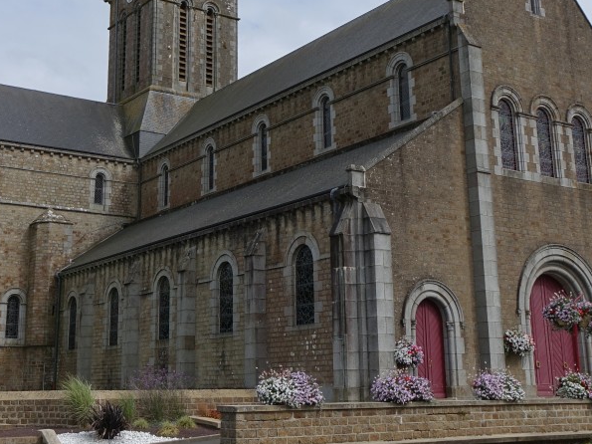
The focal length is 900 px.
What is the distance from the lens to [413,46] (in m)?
25.2

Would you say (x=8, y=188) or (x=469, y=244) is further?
(x=8, y=188)

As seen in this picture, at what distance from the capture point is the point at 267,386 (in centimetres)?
1524

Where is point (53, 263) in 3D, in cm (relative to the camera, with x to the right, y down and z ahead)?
(-972, 163, 3603)

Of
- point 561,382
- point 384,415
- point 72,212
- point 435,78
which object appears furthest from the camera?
point 72,212

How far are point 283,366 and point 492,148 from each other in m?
7.94

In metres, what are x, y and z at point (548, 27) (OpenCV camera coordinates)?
(7.56, -5.82, 26.51)

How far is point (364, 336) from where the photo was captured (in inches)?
801

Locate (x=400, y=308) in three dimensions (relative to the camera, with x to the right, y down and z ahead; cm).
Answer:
(243, 198, 2121)

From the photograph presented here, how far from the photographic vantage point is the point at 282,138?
97.5ft

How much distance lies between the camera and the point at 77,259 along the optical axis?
36.5m

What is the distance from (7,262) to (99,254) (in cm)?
397

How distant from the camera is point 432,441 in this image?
1618 centimetres

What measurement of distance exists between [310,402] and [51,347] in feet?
75.1

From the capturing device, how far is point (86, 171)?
3821 cm

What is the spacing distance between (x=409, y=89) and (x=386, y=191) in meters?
4.96

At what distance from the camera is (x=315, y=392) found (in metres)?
15.2

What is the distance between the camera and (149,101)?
41589 mm

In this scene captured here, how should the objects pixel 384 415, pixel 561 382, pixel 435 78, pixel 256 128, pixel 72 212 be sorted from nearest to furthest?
pixel 384 415
pixel 561 382
pixel 435 78
pixel 256 128
pixel 72 212

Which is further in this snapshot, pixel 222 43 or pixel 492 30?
pixel 222 43

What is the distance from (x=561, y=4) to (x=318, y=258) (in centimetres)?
1180

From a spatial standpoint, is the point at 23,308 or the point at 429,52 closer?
the point at 429,52

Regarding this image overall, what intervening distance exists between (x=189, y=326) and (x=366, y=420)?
475 inches
